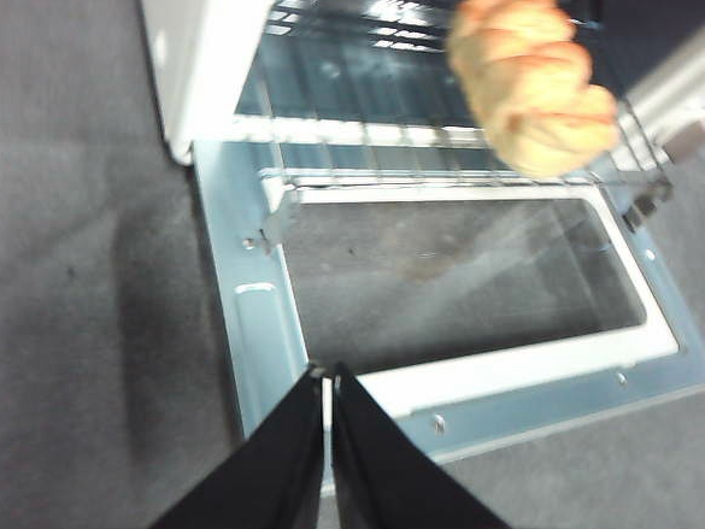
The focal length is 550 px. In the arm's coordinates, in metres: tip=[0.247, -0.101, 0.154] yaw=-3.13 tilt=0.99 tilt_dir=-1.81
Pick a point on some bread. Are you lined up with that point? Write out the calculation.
Bread: pixel (524, 74)
Spot straight below the gripper: (220, 472)
Offset right in the picture ≈ 0.101 m
Offset up in the picture ≈ 0.157 m
Picture right, in the arm's axes = (cos(yaw), sin(yaw)) = (cos(-3.13), sin(-3.13)) = (-1.000, -0.012)
Picture up, in the arm's axes = (-sin(yaw), cos(yaw)) = (0.012, -1.000)
Move = offset right × picture right + offset up × picture up = 0.101 × (-1.000, -0.012) + 0.157 × (0.012, -1.000) = (-0.099, -0.158) m
Target = tip + move = (0.247, -0.101) + (-0.099, -0.158) = (0.148, -0.259) m
Distance to move = √((-0.099)² + (-0.158)²) = 0.186 m
Lined up (within 0.02 m)? 0.186 ≥ 0.02, so no
